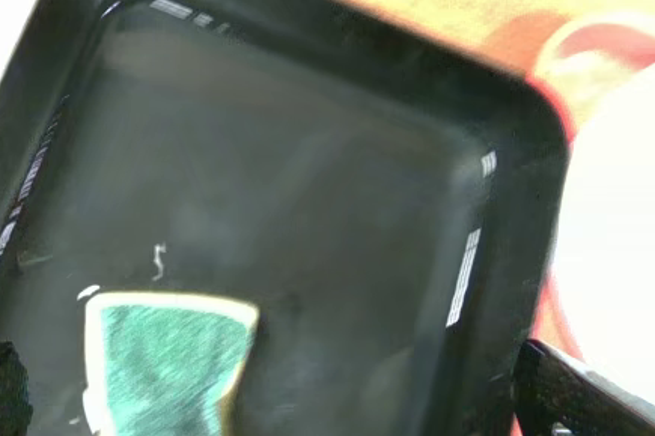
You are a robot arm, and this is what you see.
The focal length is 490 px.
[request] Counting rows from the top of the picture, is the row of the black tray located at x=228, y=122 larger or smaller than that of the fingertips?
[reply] Smaller.
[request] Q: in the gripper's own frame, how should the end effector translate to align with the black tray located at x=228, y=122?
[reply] 1.6 centimeters left, 1.4 centimeters up.
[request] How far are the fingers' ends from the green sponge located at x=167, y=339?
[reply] 6.7 centimeters.
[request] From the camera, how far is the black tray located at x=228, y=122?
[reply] 19.3 centimeters.
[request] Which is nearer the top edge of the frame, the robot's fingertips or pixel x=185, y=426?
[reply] The robot's fingertips.
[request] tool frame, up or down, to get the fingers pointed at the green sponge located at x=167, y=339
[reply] Down.
